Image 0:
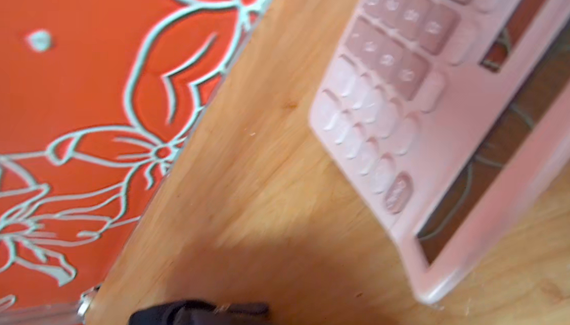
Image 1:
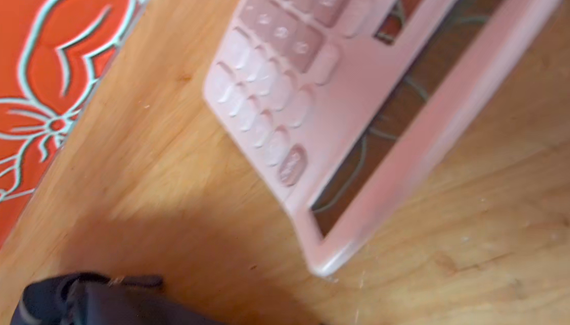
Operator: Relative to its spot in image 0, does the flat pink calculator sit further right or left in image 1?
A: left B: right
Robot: A
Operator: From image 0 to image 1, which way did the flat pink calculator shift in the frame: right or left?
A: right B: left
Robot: B
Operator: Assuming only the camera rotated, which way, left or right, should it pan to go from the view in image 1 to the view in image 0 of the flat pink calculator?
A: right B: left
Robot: B
